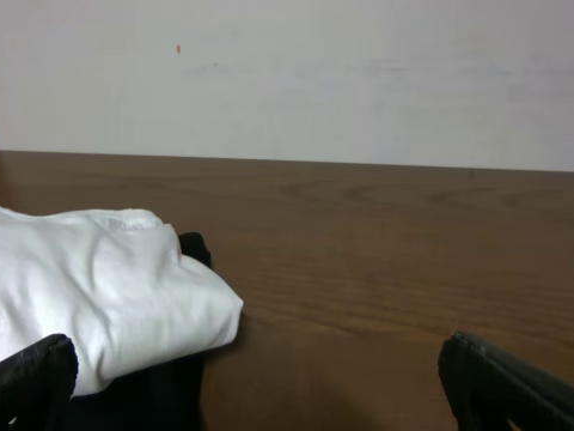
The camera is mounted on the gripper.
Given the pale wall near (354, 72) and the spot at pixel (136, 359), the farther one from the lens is the pale wall near (354, 72).
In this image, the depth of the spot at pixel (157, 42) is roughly 54.4 cm.
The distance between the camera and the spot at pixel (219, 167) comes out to 59.7 cm.
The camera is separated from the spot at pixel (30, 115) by 60.8 cm.
